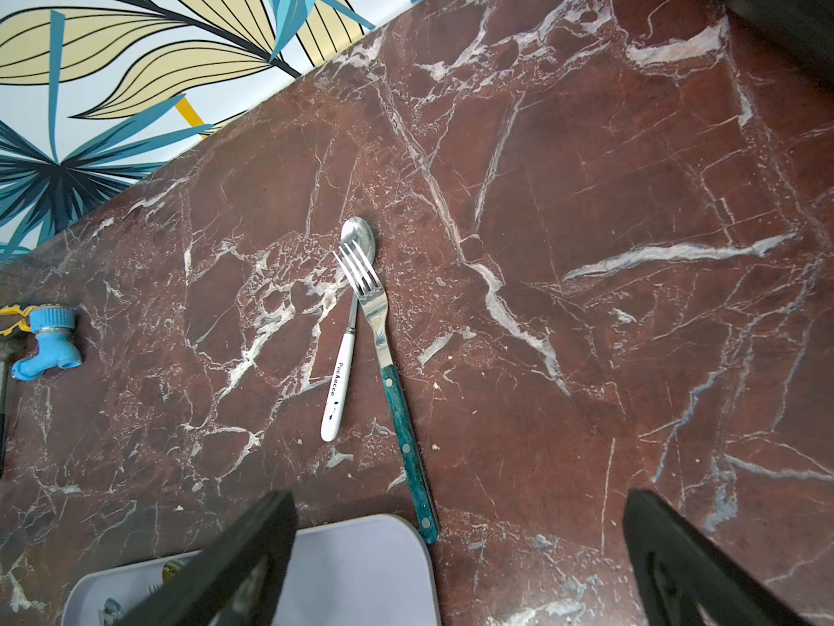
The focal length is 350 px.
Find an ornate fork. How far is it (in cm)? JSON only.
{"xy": [355, 264], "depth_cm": 29.8}
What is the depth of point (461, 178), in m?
0.30
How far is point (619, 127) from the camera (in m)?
0.26
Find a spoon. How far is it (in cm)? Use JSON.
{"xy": [355, 231], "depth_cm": 30.6}
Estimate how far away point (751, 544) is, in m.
0.18
